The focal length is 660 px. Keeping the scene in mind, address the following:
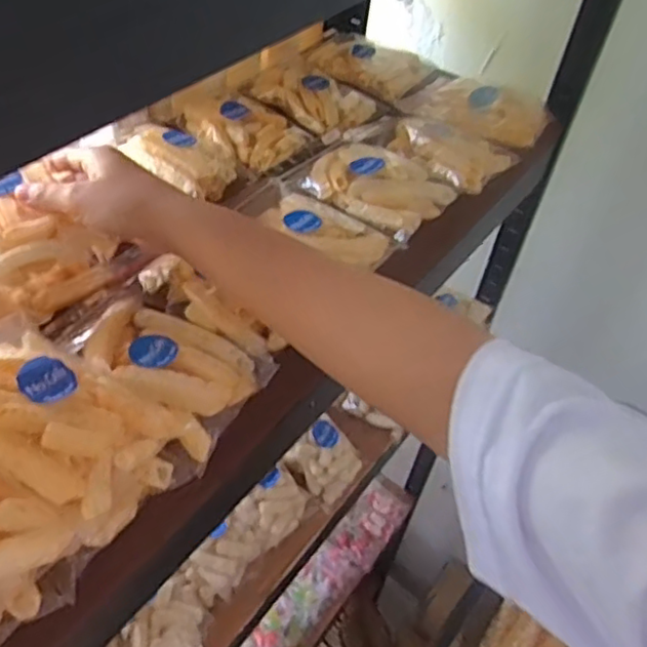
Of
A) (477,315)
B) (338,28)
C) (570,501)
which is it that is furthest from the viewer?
(477,315)

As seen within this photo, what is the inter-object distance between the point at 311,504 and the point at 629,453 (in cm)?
47.6

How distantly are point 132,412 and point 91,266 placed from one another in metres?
0.17

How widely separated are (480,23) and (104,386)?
0.74m

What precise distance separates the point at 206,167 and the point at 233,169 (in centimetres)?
3.3

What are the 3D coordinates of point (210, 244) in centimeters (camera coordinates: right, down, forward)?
(-6.5, -4.6, 37.2)

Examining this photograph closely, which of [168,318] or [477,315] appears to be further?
[477,315]

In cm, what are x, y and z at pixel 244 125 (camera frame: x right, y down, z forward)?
(-7.6, -19.1, 61.6)

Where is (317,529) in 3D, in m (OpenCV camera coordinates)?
(-0.008, 0.216, 0.721)

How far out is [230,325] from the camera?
1.439 feet

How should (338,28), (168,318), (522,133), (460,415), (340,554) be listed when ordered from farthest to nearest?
(340,554), (338,28), (522,133), (168,318), (460,415)

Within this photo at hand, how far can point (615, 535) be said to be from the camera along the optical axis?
0.27 m

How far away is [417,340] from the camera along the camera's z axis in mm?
331

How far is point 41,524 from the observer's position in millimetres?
304

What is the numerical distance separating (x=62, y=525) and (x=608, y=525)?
234 millimetres

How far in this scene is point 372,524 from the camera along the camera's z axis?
1.34m

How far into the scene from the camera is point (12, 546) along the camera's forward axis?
11.62 inches

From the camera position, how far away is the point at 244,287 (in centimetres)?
37.5

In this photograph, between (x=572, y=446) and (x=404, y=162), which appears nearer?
(x=572, y=446)

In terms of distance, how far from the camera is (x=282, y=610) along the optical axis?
3.900 ft

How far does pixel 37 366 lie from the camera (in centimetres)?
33.8

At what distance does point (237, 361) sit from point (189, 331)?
1.62 inches
